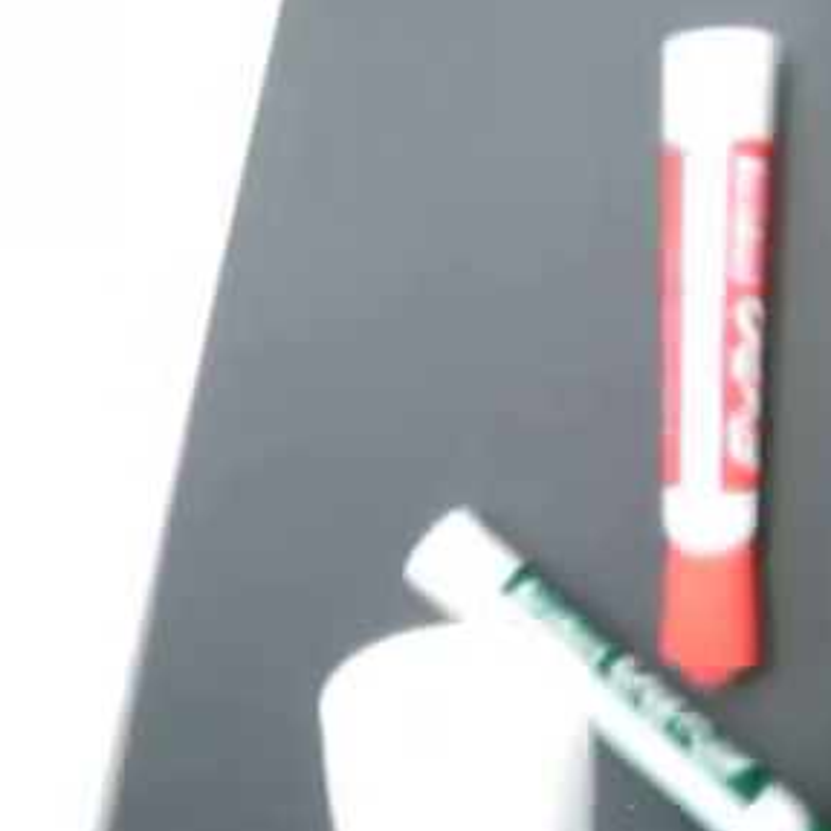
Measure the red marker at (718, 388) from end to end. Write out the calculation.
Real span ≈ 12.9 cm
Edge pixels: (717, 684), (721, 27)
Span in the image = √((721 - 717)² + (684 - 27)²) = 657 px
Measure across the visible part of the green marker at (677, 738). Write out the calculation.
Real span ≈ 1.6 cm
Edge pixels: (647, 774), (698, 715)
Span in the image = √((698 - 647)² + (774 - 715)²) = 78 px
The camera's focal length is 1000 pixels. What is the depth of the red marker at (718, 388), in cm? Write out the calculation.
Distance = focal length × real span / span in the image = 1000 × 12.9 / 657 = 19.6 cm
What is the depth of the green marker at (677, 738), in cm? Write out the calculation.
Distance = focal length × real span / span in the image = 1000 × 1.6 / 78 = 20.5 cm
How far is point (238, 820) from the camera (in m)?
0.298
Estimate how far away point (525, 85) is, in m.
0.218
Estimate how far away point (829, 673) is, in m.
0.210
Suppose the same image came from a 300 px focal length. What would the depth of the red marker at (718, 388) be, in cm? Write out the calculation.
Distance = focal length × real span / span in the image = 300 × 12.9 / 657 = 5.9 cm
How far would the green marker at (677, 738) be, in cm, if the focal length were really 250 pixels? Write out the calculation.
Distance = focal length × real span / span in the image = 250 × 1.6 / 78 = 5.1 cm
